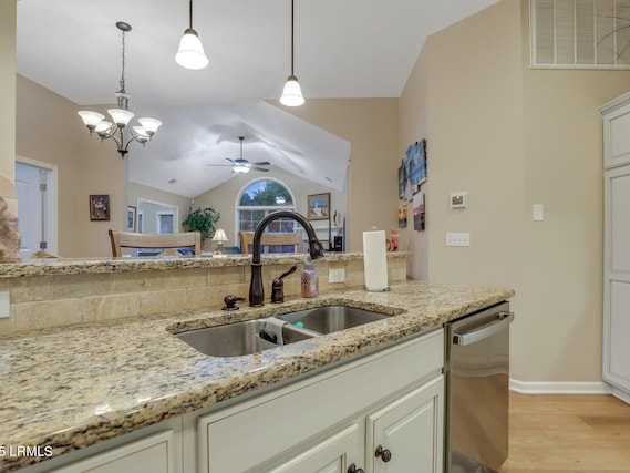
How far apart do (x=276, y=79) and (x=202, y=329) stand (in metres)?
3.51

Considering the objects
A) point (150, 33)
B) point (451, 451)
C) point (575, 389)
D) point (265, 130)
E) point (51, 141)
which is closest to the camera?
point (451, 451)

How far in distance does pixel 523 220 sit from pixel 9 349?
2730 millimetres

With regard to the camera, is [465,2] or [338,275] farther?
[465,2]

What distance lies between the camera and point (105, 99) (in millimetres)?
4514

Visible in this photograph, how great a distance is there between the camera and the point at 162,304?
1.10m

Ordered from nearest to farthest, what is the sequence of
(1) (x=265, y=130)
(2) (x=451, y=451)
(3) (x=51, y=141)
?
1. (2) (x=451, y=451)
2. (3) (x=51, y=141)
3. (1) (x=265, y=130)

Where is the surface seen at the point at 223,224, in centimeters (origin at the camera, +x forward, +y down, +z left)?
(979, -37, 275)

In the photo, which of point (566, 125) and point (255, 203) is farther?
point (255, 203)

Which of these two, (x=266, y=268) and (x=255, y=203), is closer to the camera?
(x=266, y=268)

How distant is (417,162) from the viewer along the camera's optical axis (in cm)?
301

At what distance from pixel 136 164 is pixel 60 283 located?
630 centimetres

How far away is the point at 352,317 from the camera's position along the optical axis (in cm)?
128

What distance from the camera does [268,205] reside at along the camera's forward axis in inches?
392

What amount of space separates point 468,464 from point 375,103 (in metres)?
3.92

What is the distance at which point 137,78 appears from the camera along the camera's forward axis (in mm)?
3848

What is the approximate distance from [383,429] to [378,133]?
383 cm

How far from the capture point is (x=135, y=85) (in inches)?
159

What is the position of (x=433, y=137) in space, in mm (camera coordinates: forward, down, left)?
(2764, -843, -1017)

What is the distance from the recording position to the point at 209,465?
0.57m

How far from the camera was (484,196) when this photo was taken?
8.19 ft

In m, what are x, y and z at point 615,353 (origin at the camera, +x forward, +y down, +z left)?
(2.18, 0.80, -2.04)

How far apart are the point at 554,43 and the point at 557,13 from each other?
0.70 feet
